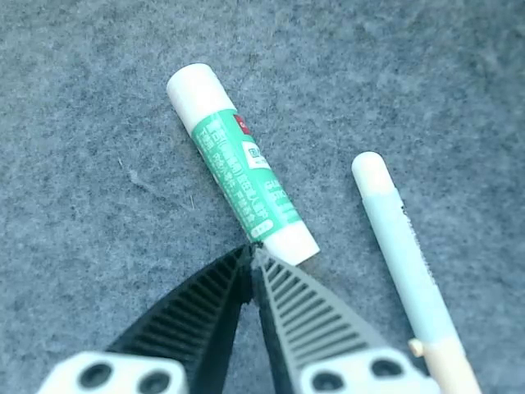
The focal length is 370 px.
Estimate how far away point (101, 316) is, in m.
0.156
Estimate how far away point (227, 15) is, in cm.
15.6
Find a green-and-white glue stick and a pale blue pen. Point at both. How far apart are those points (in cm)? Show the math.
Green-and-white glue stick: at (268, 217), depth ≈ 12.9 cm
Pale blue pen: at (436, 342), depth ≈ 12.0 cm
Offset across the image ≈ 6.7 cm
Depth offset = 12.9 − 12.0 = 0.9 cm
Distance = √(offset across the image² + depth offset²) = √(6.7² + 0.9²) = 6.8 cm
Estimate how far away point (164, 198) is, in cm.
15.5
